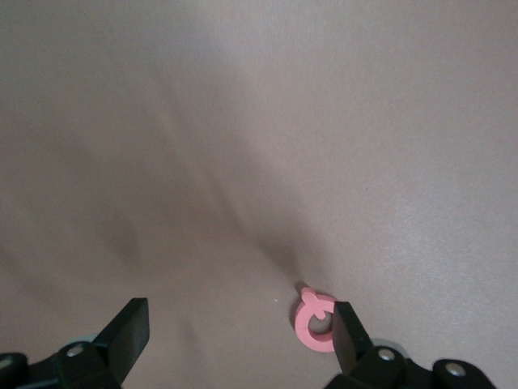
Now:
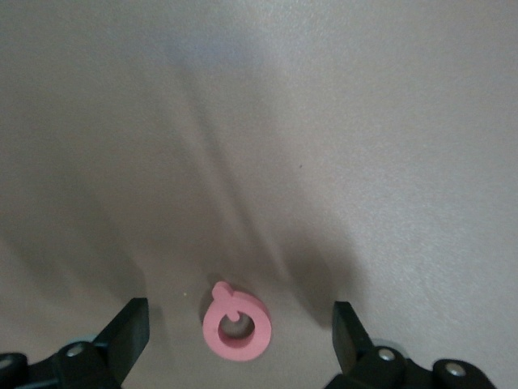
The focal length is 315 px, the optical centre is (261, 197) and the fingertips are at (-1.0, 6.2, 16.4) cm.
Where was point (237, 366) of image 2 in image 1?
[324, 357]
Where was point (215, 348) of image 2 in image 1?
[306, 343]
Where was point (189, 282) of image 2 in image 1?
[279, 290]
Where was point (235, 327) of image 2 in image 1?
[320, 324]
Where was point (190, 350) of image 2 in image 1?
[282, 346]
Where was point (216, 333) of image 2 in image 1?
[306, 330]
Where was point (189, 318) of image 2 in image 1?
[280, 319]
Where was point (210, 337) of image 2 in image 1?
[301, 334]
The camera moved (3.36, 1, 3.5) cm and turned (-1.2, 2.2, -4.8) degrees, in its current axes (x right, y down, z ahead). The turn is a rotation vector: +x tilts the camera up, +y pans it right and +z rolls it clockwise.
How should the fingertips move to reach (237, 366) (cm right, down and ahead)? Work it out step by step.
Same point in image 1: (324, 357)
Lens distortion: small
With the camera's turn undone = (324, 357) rotated by (1.2, -2.2, 4.8) degrees = (298, 352)
Parallax in x = 298 - 237 = 61 px
Pixels from centre = 298 - 261 = 37 px
Depth = (focal length * move right - pixels from centre * move ahead) / parallax = (315 * 3.36 - 37 * 3.5) / 61 = (1058.4 - 129.5) / 61 = 928.9 / 61 = 15.2 cm
Right of the camera = (x - centre x) * depth / focal length = (237 - 261) * 15.2 / 315 = -1.2 cm
Down from the camera = (y - centre y) * depth / focal length = (366 - 197) * 15.2 / 315 = 8.2 cm
Offset = (right, down, depth) - fingertips = (-1.2, 8.2, 15.2) - (-1.0, 6.2, 16.4) = (-0.2, 2.0, -1.2) cm
Between the fingers? no
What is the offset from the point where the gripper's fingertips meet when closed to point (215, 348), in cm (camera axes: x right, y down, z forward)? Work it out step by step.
Same point in image 1: (306, 343)
Lens distortion: small
With the camera's turn undone = (306, 343) rotated by (1.2, -2.2, 4.8) degrees = (281, 337)
Parallax in x = 281 - 215 = 66 px
Pixels from centre = 281 - 261 = 20 px
Depth = (focal length * move right - pixels from centre * move ahead) / parallax = (315 * 3.36 - 20 * 3.5) / 66 = (1058.4 - 70) / 66 = 988.4 / 66 = 15.0 cm
Right of the camera = (x - centre x) * depth / focal length = (215 - 261) * 15.0 / 315 = -2.2 cm
Down from the camera = (y - centre y) * depth / focal length = (348 - 197) * 15.0 / 315 = 7.2 cm
Offset = (right, down, depth) - fingertips = (-2.2, 7.2, 15.0) - (-1.0, 6.2, 16.4) = (-1.2, 1.0, -1.4) cm
Between the fingers? yes
